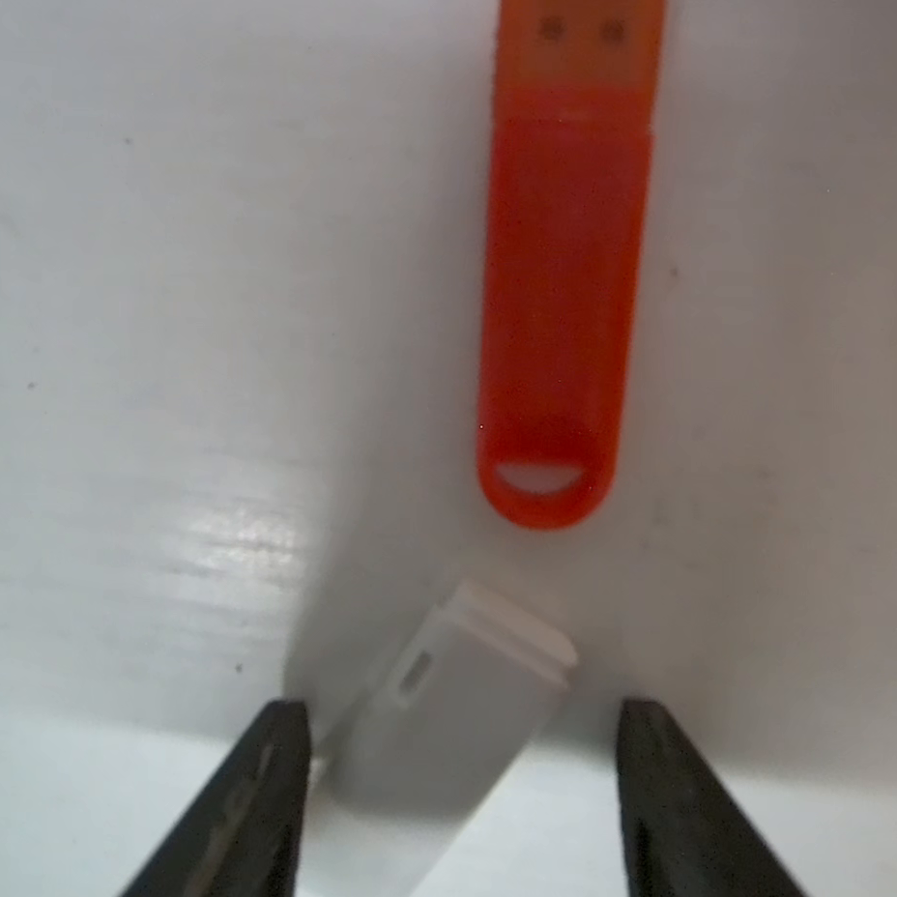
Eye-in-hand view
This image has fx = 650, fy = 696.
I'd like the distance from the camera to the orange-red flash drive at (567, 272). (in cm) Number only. 7.3
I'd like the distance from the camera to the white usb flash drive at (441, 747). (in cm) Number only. 9.4
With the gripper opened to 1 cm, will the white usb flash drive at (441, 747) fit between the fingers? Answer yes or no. No.
